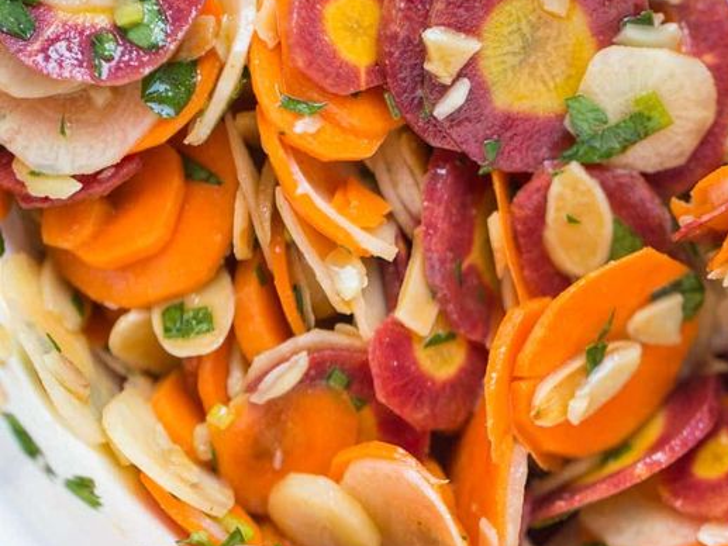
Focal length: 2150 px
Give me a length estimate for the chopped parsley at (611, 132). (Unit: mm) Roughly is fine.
Roughly 17 mm.
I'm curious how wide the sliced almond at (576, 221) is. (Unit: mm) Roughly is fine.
Roughly 10 mm.
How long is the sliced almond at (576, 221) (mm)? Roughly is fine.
Roughly 17 mm.
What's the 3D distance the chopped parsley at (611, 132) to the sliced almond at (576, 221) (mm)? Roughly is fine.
Roughly 15 mm.
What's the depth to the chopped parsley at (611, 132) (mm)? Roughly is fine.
Roughly 325 mm.
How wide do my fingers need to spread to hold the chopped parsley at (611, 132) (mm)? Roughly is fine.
Roughly 9 mm.
